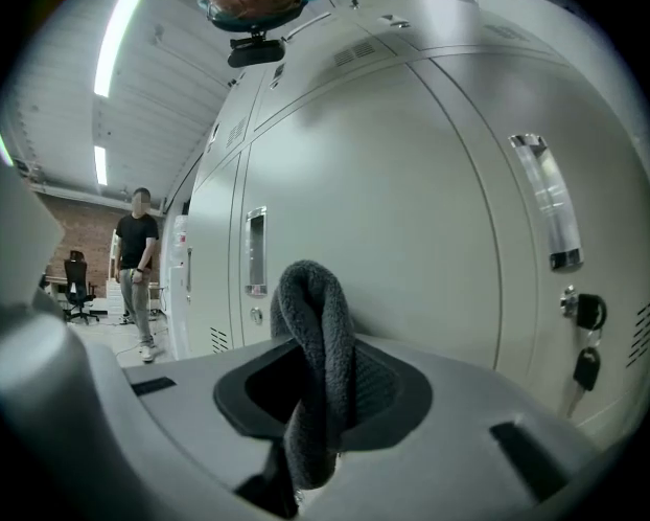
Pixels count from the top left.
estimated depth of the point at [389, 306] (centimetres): 10.7
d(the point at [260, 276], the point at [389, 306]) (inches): 5.5
